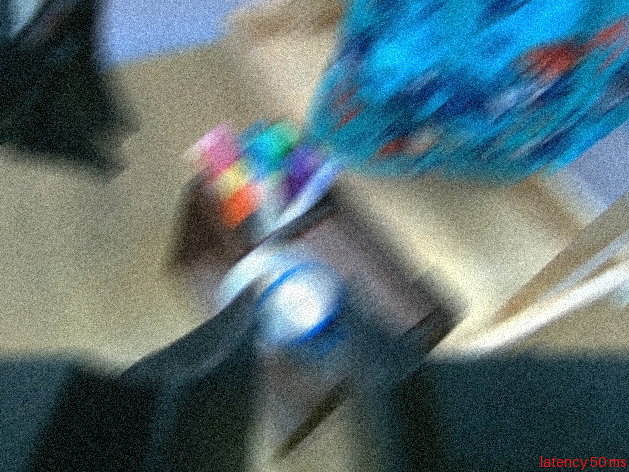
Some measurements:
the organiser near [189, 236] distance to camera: 316 mm.
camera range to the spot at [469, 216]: 435 mm.
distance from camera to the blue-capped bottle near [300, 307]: 131 mm.
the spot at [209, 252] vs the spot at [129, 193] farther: The spot at [129, 193].
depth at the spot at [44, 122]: 280 mm.
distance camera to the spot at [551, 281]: 293 mm.
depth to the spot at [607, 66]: 245 mm.
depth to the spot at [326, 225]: 266 mm.
